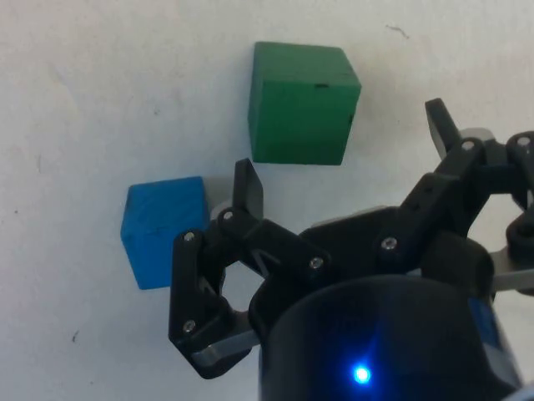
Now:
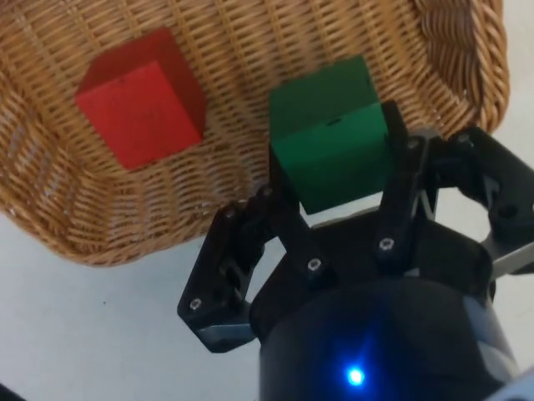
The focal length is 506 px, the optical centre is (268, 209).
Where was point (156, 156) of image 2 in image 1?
out of view
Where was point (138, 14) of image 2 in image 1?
out of view
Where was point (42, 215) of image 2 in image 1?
out of view
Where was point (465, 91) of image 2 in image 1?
out of view
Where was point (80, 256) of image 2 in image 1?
out of view
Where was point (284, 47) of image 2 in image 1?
out of view
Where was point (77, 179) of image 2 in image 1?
out of view
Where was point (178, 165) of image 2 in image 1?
out of view
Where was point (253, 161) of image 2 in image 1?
out of view
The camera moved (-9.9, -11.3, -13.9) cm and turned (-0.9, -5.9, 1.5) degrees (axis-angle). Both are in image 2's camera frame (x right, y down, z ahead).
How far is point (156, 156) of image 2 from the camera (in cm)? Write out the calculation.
Same point in image 1: out of view, so can't triangulate
Estimated depth ≈ 28.2 cm
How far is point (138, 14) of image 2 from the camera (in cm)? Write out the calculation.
Same point in image 1: out of view, so can't triangulate
Estimated depth ≈ 28.6 cm
